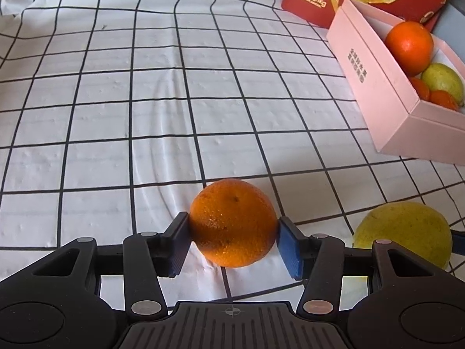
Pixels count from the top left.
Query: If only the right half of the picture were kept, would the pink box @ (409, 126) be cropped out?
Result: no
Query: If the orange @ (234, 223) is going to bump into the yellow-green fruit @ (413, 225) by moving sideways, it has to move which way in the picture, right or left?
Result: right
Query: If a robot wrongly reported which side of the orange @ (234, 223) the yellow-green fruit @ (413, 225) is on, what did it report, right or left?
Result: left
